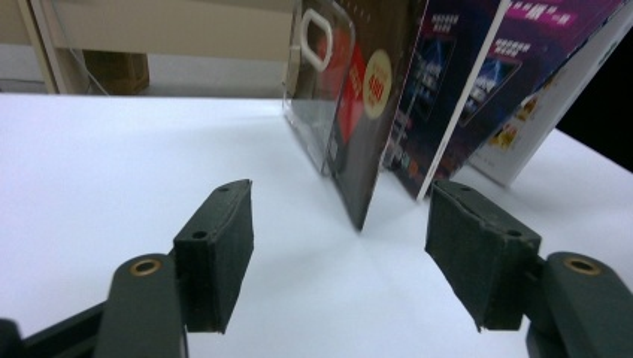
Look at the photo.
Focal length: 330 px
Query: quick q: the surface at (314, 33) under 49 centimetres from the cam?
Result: Yes.
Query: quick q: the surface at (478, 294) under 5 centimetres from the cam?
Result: No.
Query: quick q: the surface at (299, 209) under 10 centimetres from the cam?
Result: No.
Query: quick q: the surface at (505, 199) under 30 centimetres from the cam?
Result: No.
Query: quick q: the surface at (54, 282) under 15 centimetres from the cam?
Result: No.
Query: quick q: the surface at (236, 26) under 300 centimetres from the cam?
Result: Yes.
